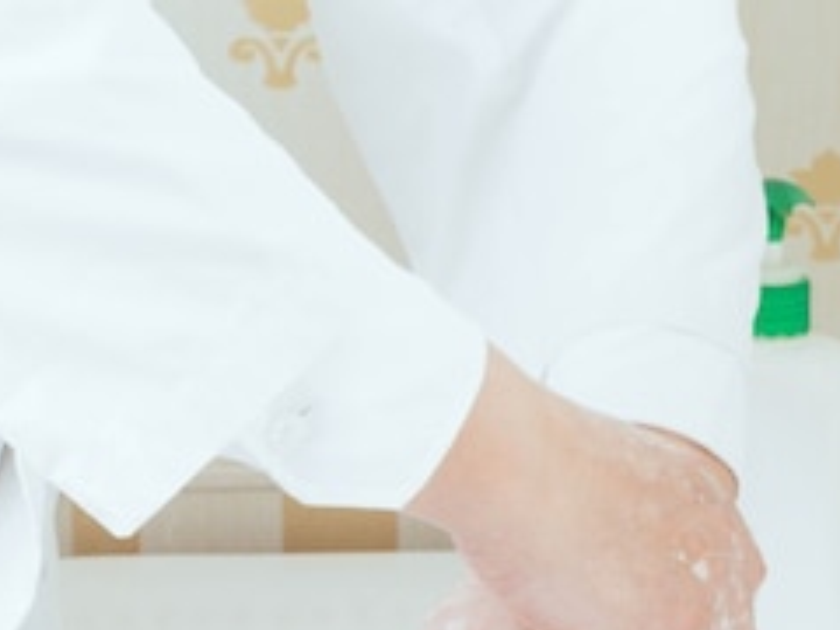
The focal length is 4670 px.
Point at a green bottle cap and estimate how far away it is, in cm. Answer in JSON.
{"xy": [775, 271], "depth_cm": 168.2}
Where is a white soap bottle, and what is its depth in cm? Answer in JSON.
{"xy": [813, 484], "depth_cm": 166.9}
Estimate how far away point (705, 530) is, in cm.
142.5
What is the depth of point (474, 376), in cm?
133.1
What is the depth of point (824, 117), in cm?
182.4
